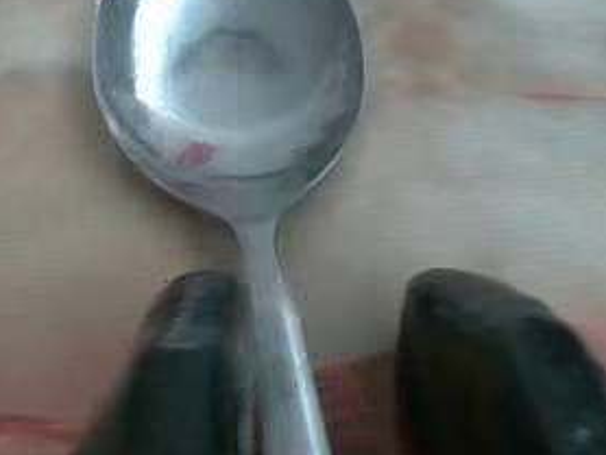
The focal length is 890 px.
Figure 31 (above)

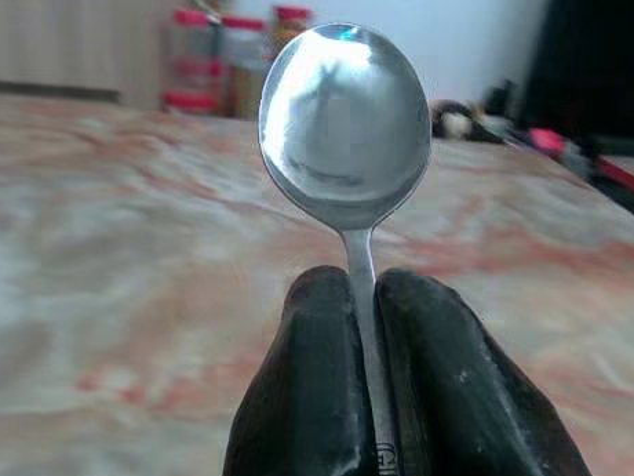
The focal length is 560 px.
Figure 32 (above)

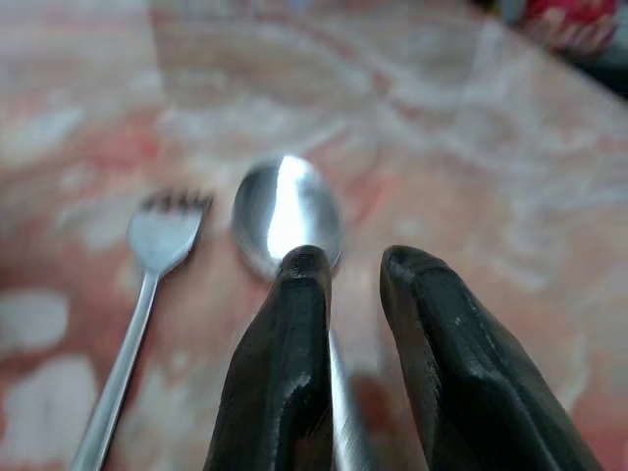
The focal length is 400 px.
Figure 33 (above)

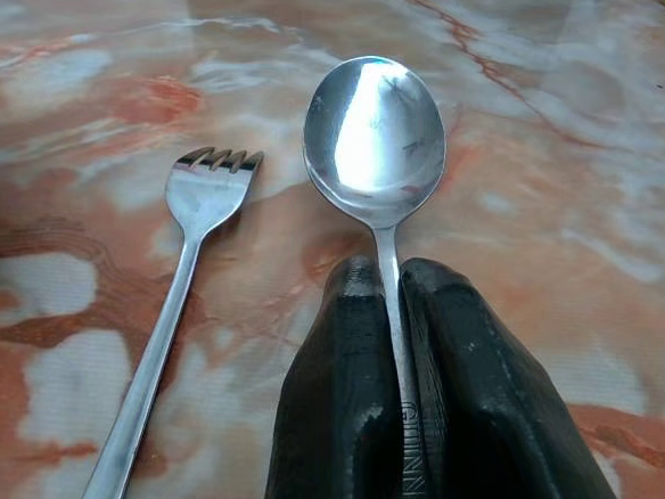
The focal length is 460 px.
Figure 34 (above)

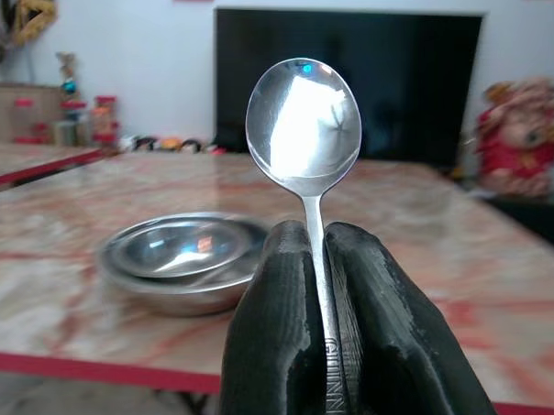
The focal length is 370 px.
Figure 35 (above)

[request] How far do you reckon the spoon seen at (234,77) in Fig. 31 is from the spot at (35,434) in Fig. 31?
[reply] 2.6 in.
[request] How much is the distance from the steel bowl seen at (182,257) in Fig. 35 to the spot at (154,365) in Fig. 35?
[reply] 4.8 in.
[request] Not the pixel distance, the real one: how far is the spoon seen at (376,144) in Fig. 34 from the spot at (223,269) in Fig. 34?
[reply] 2.2 in.
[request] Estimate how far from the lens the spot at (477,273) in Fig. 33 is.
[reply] 5.7 in.
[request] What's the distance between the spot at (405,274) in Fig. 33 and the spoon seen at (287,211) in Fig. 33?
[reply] 3.0 in.
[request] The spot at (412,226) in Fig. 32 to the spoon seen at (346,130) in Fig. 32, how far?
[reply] 14.2 in.
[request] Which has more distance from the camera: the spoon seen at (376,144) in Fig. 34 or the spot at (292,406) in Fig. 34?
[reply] The spoon seen at (376,144) in Fig. 34.
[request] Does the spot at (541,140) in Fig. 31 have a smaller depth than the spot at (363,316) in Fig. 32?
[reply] No.
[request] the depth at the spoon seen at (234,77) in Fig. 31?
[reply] 5.6 in.
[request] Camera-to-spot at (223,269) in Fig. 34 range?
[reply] 5.0 in.
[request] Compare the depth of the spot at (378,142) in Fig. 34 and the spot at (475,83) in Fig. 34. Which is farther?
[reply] The spot at (475,83) in Fig. 34.
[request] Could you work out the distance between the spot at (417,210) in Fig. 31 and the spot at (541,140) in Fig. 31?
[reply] 0.9 in.
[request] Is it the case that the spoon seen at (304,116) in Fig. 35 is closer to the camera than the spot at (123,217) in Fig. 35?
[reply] Yes.
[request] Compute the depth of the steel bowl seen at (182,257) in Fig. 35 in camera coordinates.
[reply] 14.2 in.
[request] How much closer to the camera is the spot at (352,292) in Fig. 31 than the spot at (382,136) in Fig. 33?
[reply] 4.5 in.
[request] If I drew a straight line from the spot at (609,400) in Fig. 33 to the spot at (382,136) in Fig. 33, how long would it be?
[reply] 6.2 in.
